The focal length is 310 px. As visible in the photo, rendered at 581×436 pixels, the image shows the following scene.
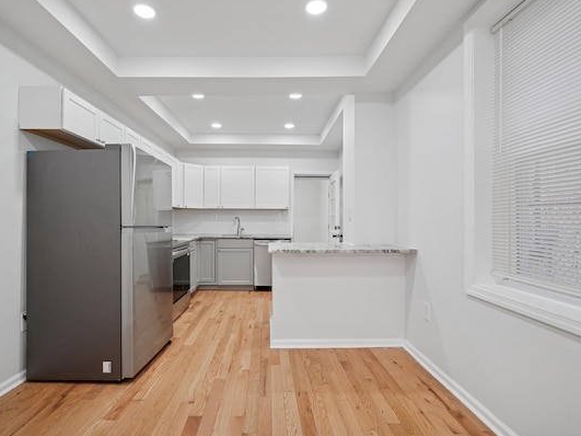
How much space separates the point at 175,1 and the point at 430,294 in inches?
112

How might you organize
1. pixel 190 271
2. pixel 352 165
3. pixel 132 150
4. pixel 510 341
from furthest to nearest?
pixel 190 271 > pixel 352 165 > pixel 132 150 > pixel 510 341

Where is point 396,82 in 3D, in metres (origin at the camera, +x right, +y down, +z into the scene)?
(1.01, -1.30, 3.06)

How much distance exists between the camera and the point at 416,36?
2.33 m

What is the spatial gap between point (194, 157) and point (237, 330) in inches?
142

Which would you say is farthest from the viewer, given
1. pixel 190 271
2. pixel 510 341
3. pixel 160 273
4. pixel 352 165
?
pixel 190 271

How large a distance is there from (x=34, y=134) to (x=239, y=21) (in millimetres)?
1768

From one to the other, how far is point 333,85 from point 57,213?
103 inches

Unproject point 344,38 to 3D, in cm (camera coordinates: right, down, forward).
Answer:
(44, -149, 262)

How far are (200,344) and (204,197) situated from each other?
10.4 ft

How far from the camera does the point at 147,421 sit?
1.71m

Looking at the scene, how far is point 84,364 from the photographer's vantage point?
2092 mm

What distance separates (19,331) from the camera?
6.66ft

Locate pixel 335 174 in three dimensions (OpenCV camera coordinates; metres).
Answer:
(0.74, -0.73, 5.32)

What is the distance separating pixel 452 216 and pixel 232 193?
400 cm

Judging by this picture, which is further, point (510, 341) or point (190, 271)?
point (190, 271)

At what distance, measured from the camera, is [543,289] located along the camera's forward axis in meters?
1.67

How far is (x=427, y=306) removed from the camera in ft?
8.29

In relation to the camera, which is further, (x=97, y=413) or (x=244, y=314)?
(x=244, y=314)

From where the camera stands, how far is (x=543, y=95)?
1.65 m

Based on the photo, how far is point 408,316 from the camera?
286 cm

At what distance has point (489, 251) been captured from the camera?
1.99 meters

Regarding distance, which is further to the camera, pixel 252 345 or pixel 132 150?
pixel 252 345
